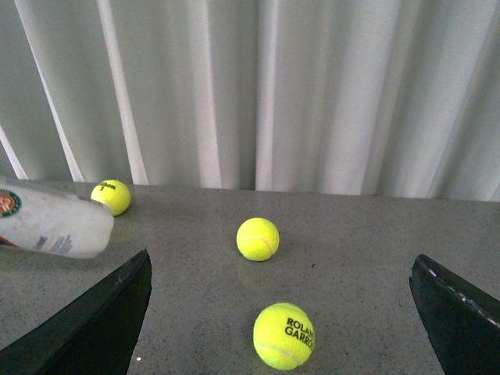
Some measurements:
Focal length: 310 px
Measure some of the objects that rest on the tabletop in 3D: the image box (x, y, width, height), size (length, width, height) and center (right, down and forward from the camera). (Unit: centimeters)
- yellow tennis ball: [253, 302, 62, 68], [5.9, 5.5, 6.5], [3.6, 17.2, 33.6] cm

